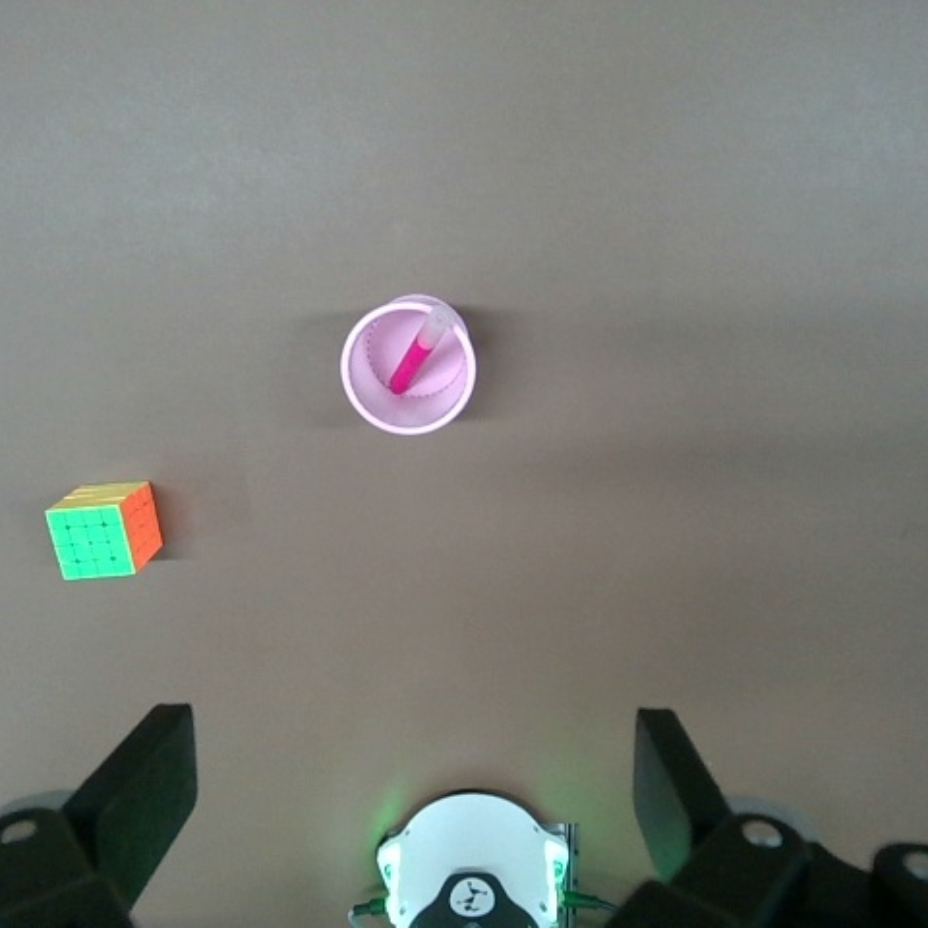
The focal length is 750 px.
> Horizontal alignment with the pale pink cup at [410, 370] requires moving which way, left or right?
Left.
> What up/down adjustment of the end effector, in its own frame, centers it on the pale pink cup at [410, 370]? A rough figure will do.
Up by 0.10 m.
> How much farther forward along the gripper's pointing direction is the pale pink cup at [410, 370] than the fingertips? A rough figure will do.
About 0.41 m.
